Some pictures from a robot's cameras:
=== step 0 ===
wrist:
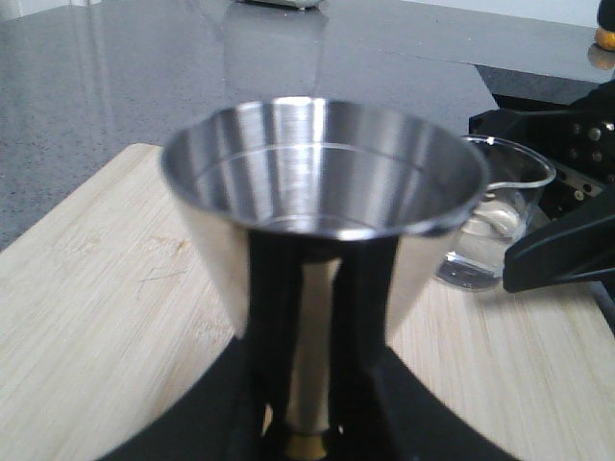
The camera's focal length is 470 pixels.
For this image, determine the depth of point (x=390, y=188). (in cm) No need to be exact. 11 cm
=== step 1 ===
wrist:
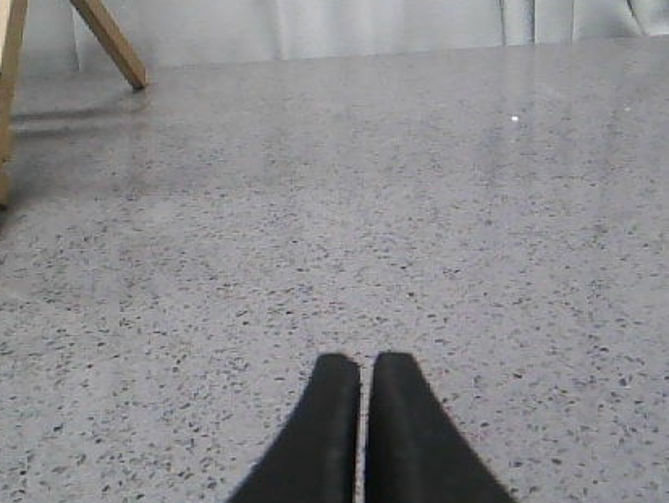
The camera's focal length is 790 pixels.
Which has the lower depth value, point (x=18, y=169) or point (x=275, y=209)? Point (x=275, y=209)
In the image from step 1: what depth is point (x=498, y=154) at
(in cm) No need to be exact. 45 cm
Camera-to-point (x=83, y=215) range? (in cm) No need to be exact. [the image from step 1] 42 cm
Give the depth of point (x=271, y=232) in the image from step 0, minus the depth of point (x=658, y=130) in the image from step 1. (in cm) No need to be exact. -40 cm
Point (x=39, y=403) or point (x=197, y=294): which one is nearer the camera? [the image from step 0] Point (x=39, y=403)
